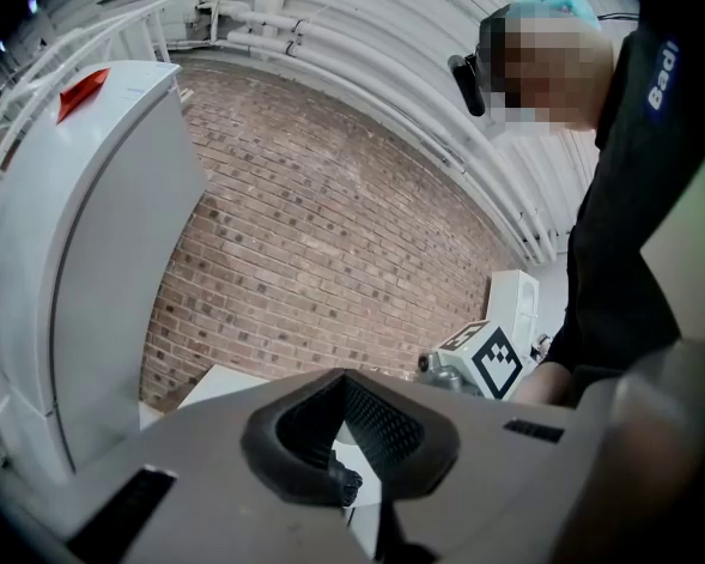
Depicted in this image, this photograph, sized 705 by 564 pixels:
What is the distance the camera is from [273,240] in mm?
796

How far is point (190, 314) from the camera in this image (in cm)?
62.8

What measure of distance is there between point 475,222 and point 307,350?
1.814 m

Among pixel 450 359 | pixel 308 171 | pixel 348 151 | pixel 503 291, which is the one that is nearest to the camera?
pixel 450 359

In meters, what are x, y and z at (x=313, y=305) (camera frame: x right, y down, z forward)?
(-0.191, 0.117, 0.859)

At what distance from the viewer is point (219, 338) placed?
0.674 metres

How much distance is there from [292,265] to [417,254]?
2.585ft

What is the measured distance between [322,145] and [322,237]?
593 millimetres

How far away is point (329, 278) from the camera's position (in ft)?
2.957

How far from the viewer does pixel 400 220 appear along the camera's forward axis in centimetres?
111.5

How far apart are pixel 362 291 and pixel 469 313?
1049 mm

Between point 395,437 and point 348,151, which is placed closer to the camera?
point 395,437

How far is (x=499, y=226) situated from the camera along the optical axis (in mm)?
1747

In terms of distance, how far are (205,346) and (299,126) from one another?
1309 millimetres

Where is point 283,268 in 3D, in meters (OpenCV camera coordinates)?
(-0.324, -0.062, 0.809)

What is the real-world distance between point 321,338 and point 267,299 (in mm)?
321

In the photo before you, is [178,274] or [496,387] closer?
[496,387]

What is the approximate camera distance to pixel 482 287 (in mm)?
1490

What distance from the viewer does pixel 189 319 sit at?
624mm

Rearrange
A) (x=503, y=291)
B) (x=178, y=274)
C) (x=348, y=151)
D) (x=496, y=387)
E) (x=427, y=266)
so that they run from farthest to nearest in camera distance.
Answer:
(x=503, y=291) > (x=427, y=266) > (x=348, y=151) > (x=178, y=274) > (x=496, y=387)

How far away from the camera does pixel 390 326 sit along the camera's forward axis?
1039mm

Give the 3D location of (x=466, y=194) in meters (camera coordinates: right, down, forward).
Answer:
(1.104, -0.843, 1.503)

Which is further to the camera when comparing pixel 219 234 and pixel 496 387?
pixel 219 234
